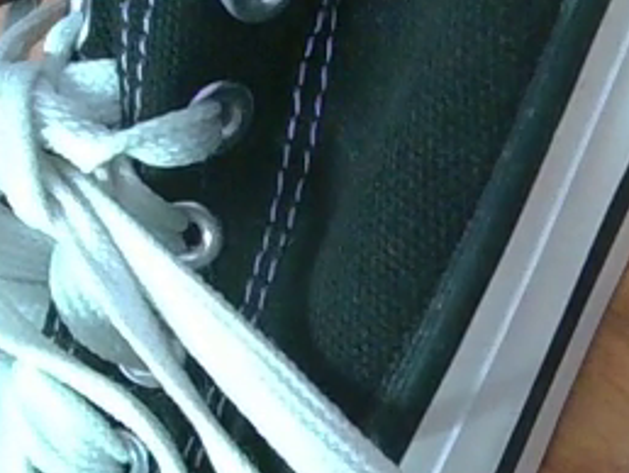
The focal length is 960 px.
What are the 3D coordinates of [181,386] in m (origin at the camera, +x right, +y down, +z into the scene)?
(-0.014, 0.016, 0.103)

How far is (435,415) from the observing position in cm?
9.8

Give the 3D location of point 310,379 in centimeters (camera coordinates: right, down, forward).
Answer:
(0.0, 1.5, 10.2)

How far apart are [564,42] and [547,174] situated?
1.3 centimetres

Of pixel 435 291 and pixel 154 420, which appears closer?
pixel 435 291

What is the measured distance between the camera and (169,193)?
0.370ft

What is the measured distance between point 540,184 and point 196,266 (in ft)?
0.14

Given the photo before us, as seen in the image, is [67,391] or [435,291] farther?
[67,391]

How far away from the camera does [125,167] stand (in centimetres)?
11.0

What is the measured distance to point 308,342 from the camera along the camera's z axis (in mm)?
103

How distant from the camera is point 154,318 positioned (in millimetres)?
106

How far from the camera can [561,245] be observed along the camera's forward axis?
9.4cm

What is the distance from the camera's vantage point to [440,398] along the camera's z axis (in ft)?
0.32

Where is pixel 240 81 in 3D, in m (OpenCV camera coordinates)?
(-0.008, -0.017, 0.110)

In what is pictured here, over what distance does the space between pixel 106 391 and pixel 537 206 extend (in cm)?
5.7

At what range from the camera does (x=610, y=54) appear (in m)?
0.09

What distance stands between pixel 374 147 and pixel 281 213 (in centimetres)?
1.7

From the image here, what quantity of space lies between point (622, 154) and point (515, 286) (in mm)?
17

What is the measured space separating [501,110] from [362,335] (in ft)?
0.09

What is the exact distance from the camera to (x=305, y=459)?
0.09 m
